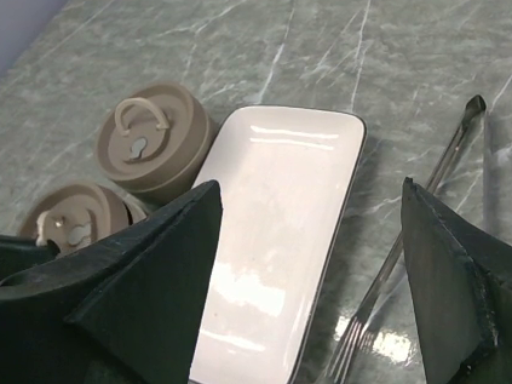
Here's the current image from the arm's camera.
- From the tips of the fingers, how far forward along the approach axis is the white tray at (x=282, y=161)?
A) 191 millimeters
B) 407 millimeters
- A
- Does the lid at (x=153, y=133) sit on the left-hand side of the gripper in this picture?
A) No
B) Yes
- B
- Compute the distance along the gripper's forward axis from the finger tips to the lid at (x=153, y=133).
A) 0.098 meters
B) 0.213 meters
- B
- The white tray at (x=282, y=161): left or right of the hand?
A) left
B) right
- A
